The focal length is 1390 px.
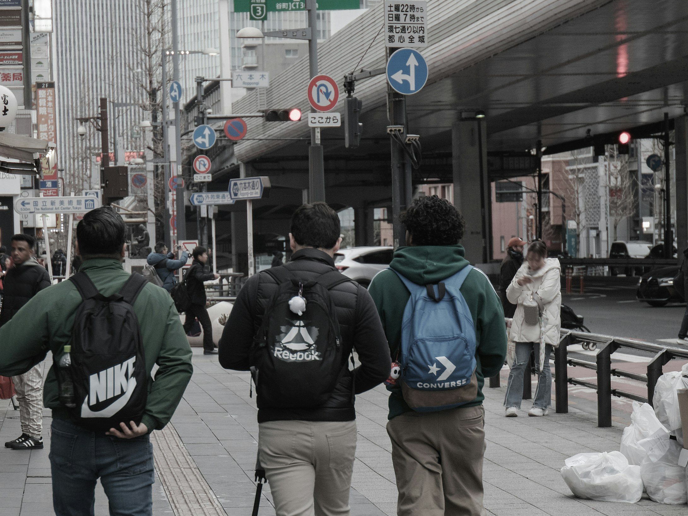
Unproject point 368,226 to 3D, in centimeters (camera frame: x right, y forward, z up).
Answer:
(135, 7608, 174)

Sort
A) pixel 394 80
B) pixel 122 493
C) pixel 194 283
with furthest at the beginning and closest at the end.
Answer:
pixel 194 283, pixel 394 80, pixel 122 493

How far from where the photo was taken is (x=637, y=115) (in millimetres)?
45695

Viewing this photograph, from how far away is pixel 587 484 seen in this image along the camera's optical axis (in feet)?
29.5

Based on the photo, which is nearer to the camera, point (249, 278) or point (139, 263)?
point (249, 278)

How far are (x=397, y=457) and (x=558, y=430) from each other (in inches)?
281

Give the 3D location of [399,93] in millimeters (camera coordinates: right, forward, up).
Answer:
(601, 15048, 1780)

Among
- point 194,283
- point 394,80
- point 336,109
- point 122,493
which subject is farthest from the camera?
point 336,109

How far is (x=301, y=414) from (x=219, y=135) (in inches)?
2114

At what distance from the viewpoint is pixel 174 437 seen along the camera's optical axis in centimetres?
1239

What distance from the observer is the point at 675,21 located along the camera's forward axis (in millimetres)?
24440

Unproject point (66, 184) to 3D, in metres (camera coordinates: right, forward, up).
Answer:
(-15.62, 77.60, 4.11)

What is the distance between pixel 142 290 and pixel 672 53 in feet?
84.0

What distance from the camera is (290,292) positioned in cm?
530

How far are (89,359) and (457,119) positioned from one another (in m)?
37.2

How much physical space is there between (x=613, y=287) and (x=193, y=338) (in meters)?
21.7

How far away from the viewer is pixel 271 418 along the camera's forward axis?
5300mm

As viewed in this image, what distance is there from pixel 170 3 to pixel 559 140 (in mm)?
16861

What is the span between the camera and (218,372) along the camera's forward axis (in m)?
19.8

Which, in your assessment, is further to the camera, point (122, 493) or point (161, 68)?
point (161, 68)

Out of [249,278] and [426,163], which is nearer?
[249,278]

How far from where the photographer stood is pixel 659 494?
29.2 feet

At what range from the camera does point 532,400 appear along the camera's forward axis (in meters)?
14.4
